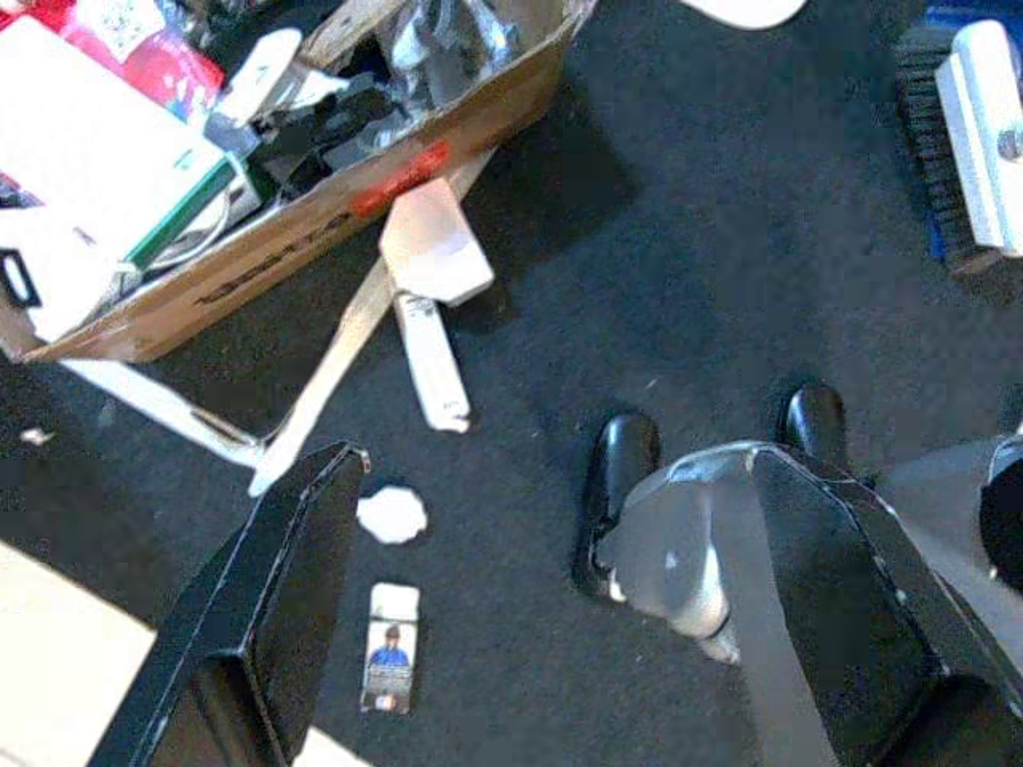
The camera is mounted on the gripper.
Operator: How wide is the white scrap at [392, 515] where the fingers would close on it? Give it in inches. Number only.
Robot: 2.3
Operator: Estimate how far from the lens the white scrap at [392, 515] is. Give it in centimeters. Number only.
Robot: 63.3
